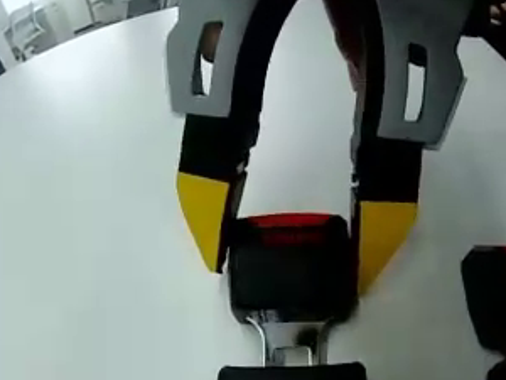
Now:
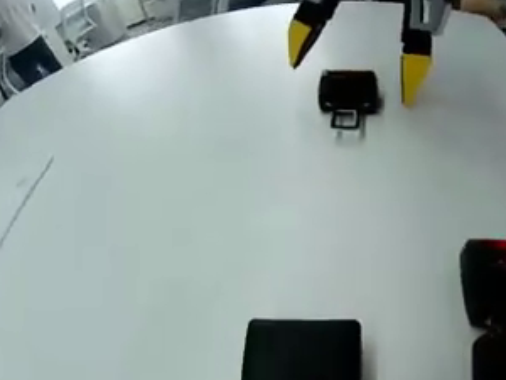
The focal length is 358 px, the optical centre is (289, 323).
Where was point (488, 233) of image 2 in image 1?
[484, 238]
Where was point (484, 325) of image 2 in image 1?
[498, 347]
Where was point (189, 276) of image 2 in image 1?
[135, 306]
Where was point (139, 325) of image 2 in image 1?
[79, 371]
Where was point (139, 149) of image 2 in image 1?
[75, 155]
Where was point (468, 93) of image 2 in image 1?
hidden
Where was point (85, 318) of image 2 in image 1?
[17, 363]
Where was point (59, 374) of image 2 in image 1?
out of view
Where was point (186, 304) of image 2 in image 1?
[134, 343]
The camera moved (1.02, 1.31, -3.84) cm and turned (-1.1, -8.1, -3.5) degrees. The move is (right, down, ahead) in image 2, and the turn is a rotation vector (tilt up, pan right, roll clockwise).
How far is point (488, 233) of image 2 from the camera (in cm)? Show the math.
In image 1: (484, 238)
Lens distortion: too large to triangulate
Depth ≈ 19.4 cm
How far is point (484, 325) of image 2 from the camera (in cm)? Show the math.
In image 1: (498, 347)
Lens distortion: too large to triangulate
Depth ≈ 16.4 cm
